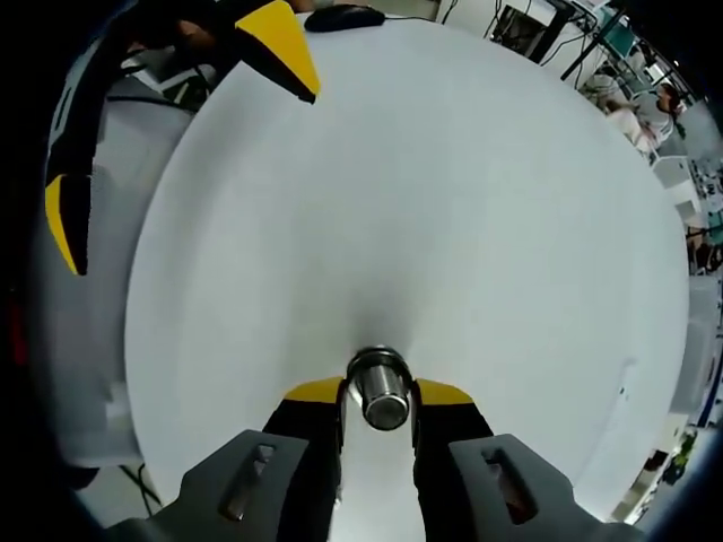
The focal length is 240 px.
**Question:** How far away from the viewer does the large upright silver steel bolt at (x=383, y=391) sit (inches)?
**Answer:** around 3.4 inches

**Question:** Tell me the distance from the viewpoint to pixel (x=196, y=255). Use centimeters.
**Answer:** around 15.1 centimeters

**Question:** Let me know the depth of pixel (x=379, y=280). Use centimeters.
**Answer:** around 15.2 centimeters

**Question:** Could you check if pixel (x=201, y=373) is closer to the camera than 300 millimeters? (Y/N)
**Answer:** Y

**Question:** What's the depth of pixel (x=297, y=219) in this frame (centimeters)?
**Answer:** around 15.5 centimeters

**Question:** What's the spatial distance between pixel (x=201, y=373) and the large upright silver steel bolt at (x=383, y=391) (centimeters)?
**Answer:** around 14.9 centimeters

